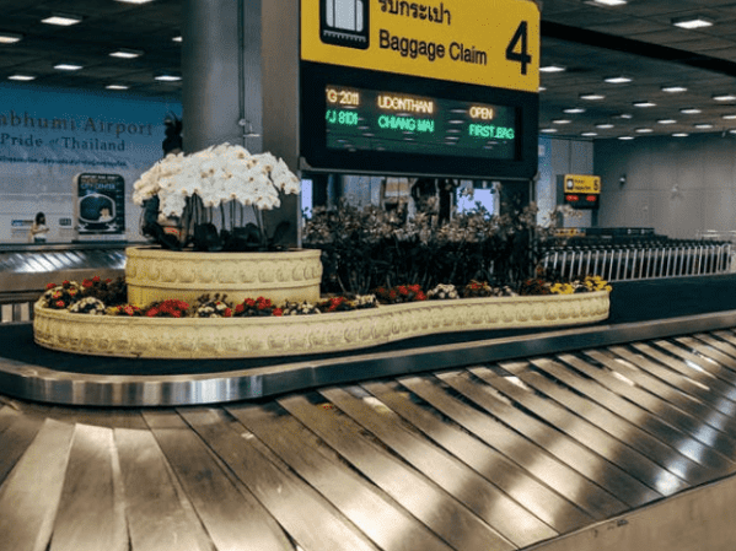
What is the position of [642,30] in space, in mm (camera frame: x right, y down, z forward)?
(4443, -3986, 15578)

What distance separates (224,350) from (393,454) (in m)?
1.10

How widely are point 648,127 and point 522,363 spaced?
29.0 m

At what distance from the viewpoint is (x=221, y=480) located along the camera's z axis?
11.1 ft

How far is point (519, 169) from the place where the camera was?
21.7ft

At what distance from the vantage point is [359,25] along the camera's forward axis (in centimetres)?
566

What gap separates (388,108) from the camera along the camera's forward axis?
582 cm

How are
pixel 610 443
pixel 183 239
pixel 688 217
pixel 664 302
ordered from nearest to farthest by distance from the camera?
pixel 610 443
pixel 183 239
pixel 664 302
pixel 688 217

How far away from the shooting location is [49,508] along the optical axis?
3.21 meters

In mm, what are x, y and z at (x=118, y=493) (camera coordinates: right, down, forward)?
(-824, 725, 3282)

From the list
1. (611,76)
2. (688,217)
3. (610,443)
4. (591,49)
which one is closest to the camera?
(610,443)

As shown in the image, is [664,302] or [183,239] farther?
[664,302]

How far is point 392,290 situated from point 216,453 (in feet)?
7.00

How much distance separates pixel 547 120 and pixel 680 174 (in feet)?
26.7

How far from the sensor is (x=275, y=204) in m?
5.17

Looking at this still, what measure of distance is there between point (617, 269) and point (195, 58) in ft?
31.0

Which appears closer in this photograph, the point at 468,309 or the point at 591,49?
the point at 468,309

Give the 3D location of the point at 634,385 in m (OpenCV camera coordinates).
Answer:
(1.44, 0.60, 5.16)

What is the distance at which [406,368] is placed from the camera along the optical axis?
14.7ft

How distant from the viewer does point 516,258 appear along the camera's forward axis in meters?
6.41

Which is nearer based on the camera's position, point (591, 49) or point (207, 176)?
point (207, 176)

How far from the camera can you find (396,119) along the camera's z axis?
5857 mm

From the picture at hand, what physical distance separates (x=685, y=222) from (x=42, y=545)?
1389 inches
